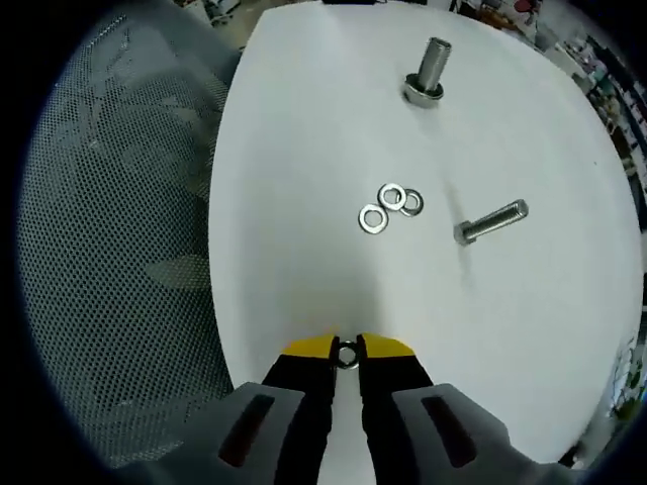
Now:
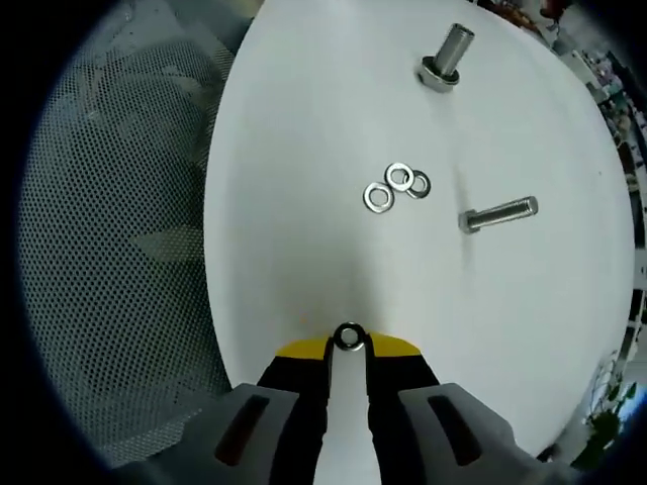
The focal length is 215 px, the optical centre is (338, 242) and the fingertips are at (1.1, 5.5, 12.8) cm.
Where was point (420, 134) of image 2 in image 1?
[409, 152]
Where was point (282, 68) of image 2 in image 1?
[274, 97]
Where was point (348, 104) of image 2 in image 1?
[338, 129]
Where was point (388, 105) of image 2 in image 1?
[377, 127]
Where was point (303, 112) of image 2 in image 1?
[297, 140]
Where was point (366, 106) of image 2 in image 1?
[355, 130]
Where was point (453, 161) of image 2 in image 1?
[444, 175]
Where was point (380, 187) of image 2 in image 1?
[374, 208]
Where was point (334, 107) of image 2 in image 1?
[325, 133]
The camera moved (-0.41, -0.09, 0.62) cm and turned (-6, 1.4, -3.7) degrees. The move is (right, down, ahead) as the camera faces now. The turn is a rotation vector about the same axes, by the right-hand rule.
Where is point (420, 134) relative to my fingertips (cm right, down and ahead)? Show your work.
Match in image 1: (409, 152)
Lens distortion: too large to triangulate
Depth ≈ 13.4 cm
Right of the camera ≈ 5.9 cm
Down from the camera ≈ -7.8 cm
From the fingertips = (right, down, depth) - fingertips = (5.9, -7.8, 13.4) - (1.1, 5.5, 12.8) = (4.8, -13.3, 0.6) cm
Would the fingertips close on that exact spot? no
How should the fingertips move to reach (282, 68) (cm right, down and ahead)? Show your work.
Match in image 1: (274, 97)
Lens distortion: too large to triangulate
Depth ≈ 13.6 cm
Right of the camera ≈ -4.9 cm
Down from the camera ≈ -15.3 cm
From the fingertips = (right, down, depth) - fingertips = (-4.9, -15.3, 13.6) - (1.1, 5.5, 12.8) = (-6.0, -20.8, 0.8) cm
Would the fingertips close on that exact spot? no
